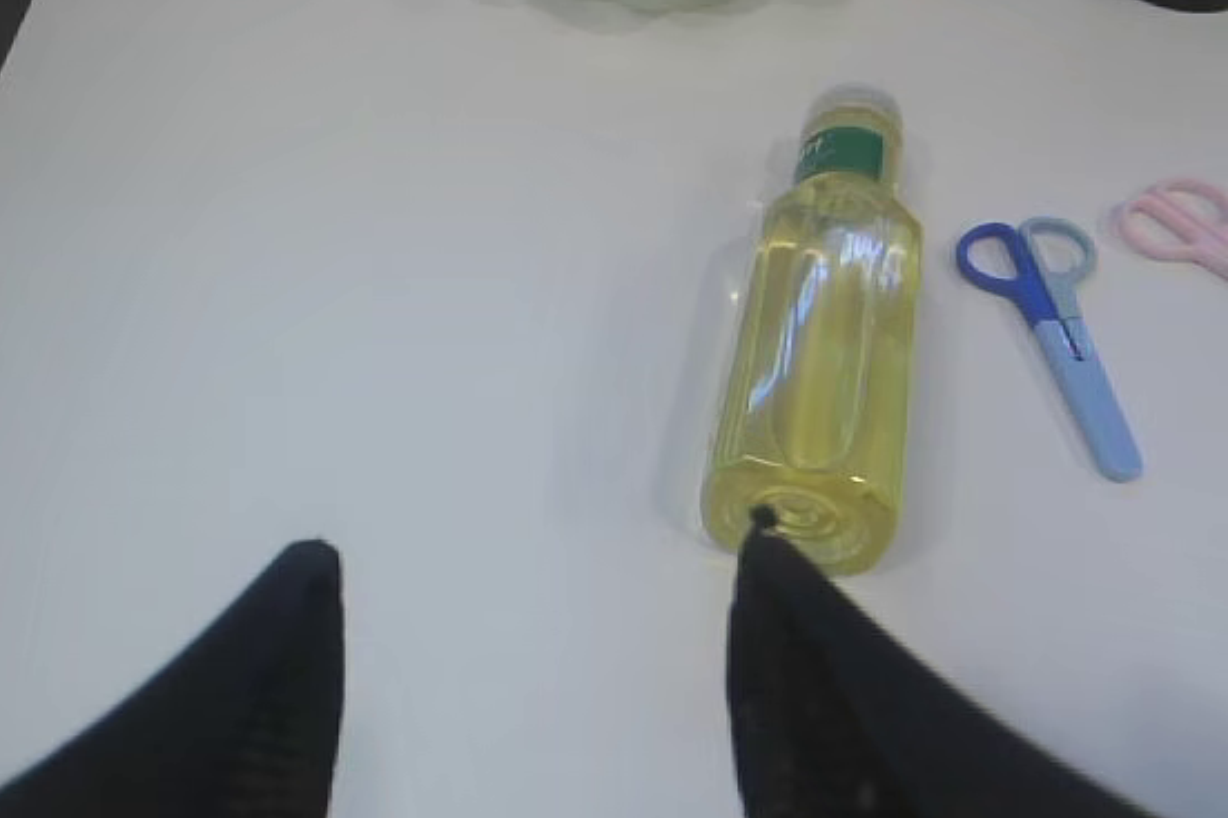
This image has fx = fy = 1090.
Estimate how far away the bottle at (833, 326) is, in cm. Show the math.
Physical span ≈ 5.6 cm
Edge pixels: (746, 307), (909, 344)
Apparent span = √((909 - 746)² + (344 - 307)²) = 167 px
Depth = focal length · physical span / apparent span = 1090 · 5.6 / 167 = 36.6 cm
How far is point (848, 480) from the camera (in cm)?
34.3
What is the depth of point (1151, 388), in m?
0.415
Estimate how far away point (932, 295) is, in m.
0.450
